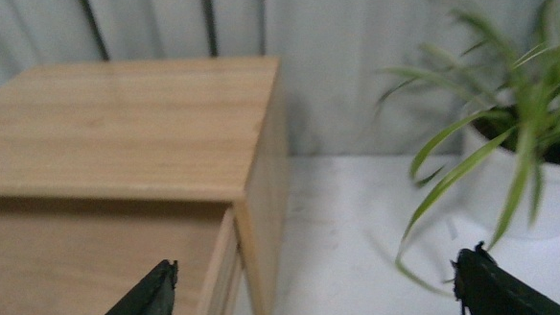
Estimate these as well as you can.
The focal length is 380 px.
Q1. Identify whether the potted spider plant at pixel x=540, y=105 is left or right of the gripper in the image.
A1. Right

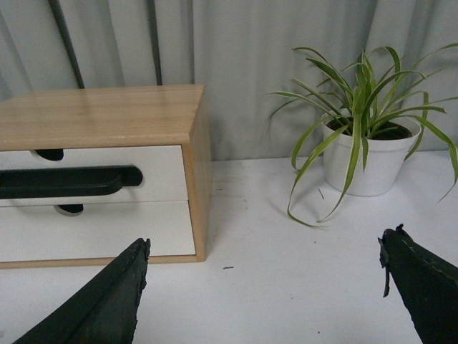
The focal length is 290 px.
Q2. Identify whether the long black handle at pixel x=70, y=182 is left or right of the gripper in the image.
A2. Left

